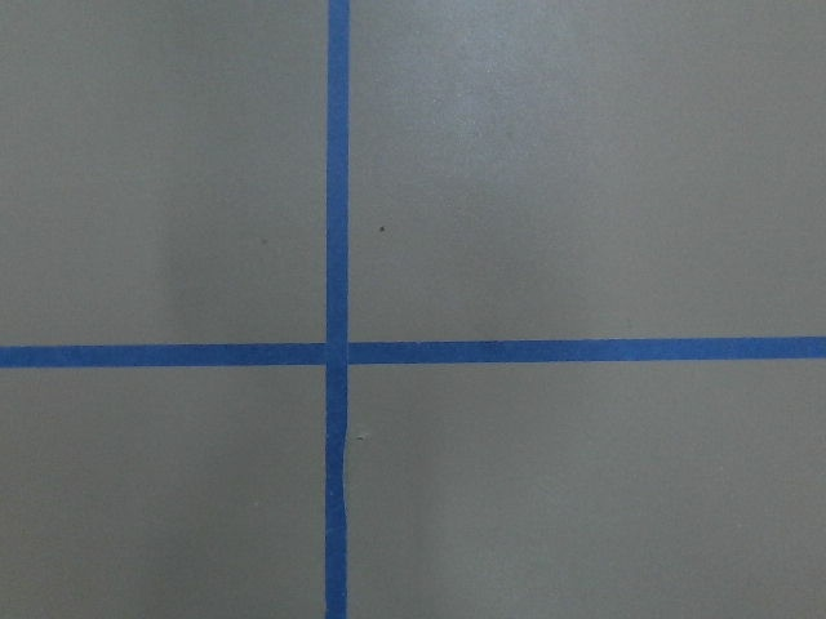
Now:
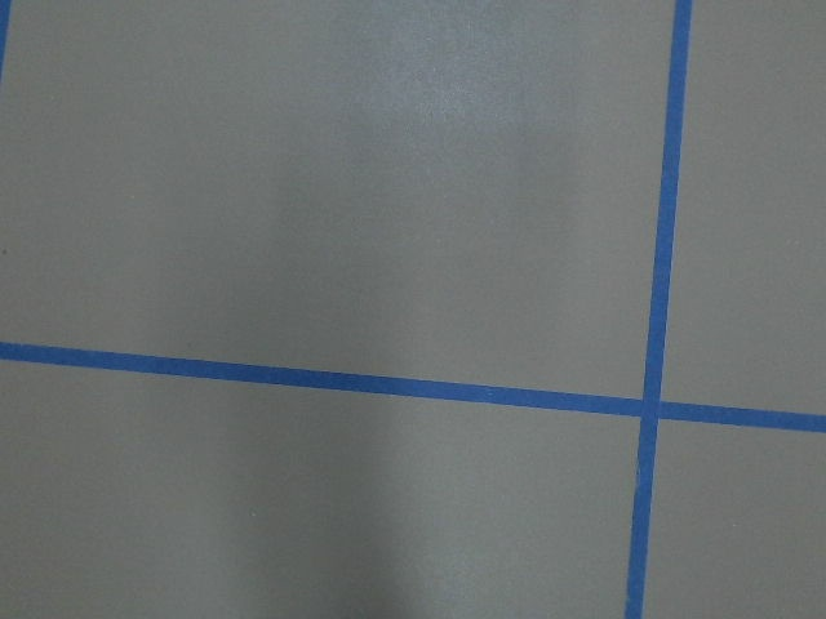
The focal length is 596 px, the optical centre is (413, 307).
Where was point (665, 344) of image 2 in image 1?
out of view
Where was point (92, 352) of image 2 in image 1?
[502, 344]
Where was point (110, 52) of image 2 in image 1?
out of view
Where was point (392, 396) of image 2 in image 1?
out of view
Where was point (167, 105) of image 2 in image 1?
[556, 30]
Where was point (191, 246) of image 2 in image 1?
[609, 200]
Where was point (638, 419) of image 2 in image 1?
out of view
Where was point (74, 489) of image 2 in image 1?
[500, 518]
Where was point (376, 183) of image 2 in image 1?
[823, 100]
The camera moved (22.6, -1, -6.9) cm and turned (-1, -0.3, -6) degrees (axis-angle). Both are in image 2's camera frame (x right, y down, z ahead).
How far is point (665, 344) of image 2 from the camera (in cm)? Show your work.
In image 1: out of view, so can't triangulate
Depth ≈ 34.4 cm
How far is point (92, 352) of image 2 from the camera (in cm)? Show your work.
In image 1: (502, 344)
Lens distortion: small
Corrected for the turn = (502, 344) rotated by (1, 0.3, 6) degrees = (501, 343)
Disparity in x = 501 - 92 = 409 px
Pixels from centre = 501 - 413 = 88 px
Depth = (focal length · move right - pixels from centre · move ahead) / disparity = (596 · 22.6 - 88 · (-6.9)) / 409 = (13469.6 - (-607.2)) / 409 = 14076.8 / 409 = 34.4 cm
